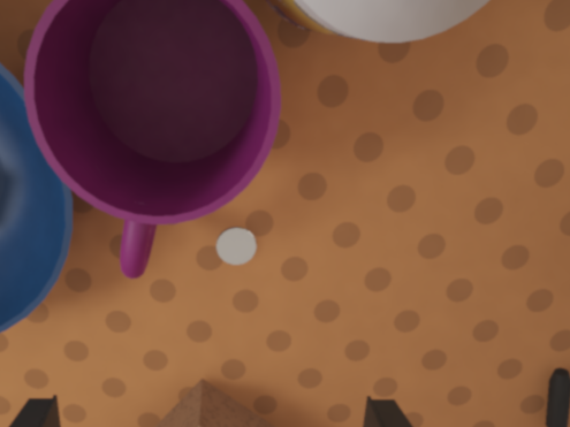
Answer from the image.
Measure the sideways offset of the coin seen at (236, 245) from the jaws. (Unit: inches) Reply in plain English.

Compared with the fingertips, the coin seen at (236, 245) sits off to the side by 0.5 in to the right.

Tell me whether the plug seen at (559, 403) sits left of the fingers. Write 1 for yes and 0 for no.

0

Say whether the mug seen at (152, 97) is less than 9 in from the pincer tips. Write 1 for yes and 0 for no.

1

Forward distance along the gripper's axis, fingertips to the spot at (555, 425)? (Unit: inches) Reply in plain English.

Counting only the direction the gripper points, the spot at (555, 425) is ahead of the jaw tips by 5.2 in.

How much left-right adjustment before the fingers are lined up with the spot at (557, 414)? (Unit: inches) Reply in plain English.

The left/right gap between the gripper fingers and the spot at (557, 414) measures 7.8 in to the right.

Where does the spot at (557, 414) lie vertically with respect to the gripper's line of approach, according to the wrist camera? (Unit: inches) Reply in plain English.

From the hand camera's perspective, the spot at (557, 414) is offset from the gripper centerline by 4.0 in down.

How far forward is the plug seen at (559, 403), measured from the fingertips along where the gripper points? (Unit: inches) Reply in plain English.

Projected onto the approach axis, the distance from the fingertips to the plug seen at (559, 403) comes to 5.2 in.

